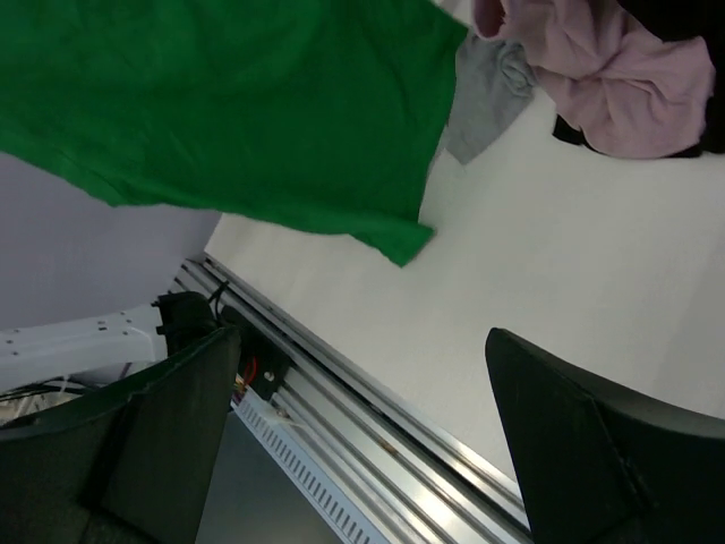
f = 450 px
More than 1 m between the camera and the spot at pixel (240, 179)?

No

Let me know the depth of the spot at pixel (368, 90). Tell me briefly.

0.501 m or so.

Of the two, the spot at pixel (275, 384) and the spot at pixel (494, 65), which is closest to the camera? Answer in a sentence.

It looks like the spot at pixel (494, 65) is nearer.

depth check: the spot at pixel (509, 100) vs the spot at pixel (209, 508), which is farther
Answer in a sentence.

The farther one is the spot at pixel (209, 508).

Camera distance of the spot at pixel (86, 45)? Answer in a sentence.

The camera is 0.347 m from the spot at pixel (86, 45).

